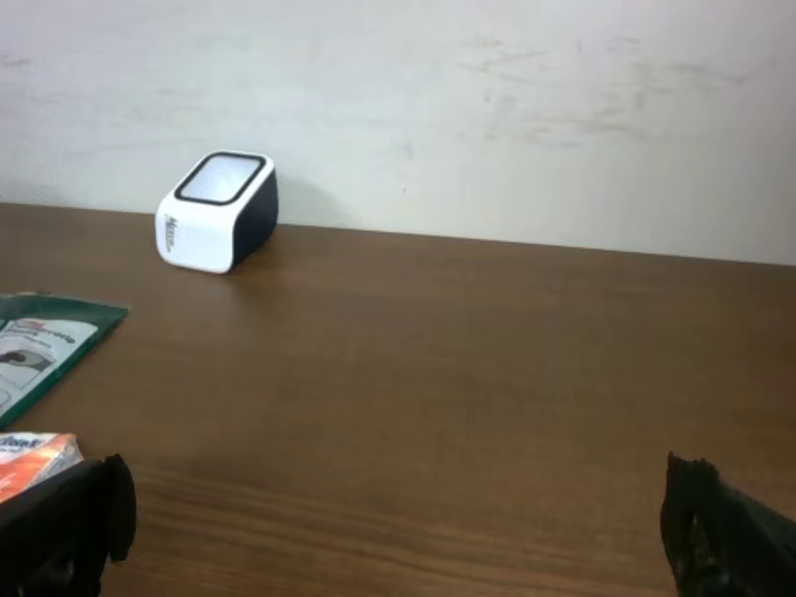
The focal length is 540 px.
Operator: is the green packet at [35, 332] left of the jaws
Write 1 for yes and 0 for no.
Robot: 1
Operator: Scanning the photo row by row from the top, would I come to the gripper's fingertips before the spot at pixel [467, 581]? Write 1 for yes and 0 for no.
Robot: 1.
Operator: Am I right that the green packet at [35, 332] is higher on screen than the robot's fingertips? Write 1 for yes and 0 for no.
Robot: 1.
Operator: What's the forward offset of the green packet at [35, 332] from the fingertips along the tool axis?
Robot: 11.4 in.
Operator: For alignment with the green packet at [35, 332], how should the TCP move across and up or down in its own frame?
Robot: Left by 10.6 in, then down by 4.9 in.
